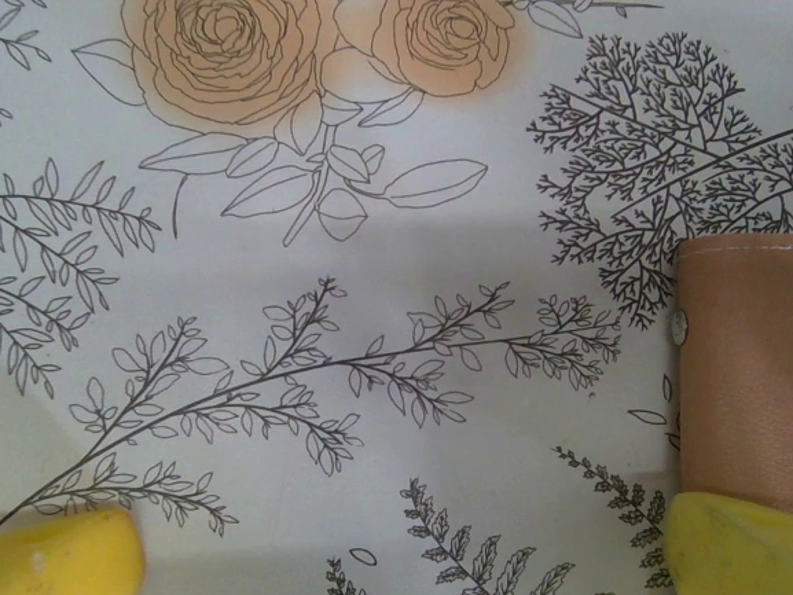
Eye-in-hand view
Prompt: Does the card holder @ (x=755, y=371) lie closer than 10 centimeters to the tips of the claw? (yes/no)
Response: Yes

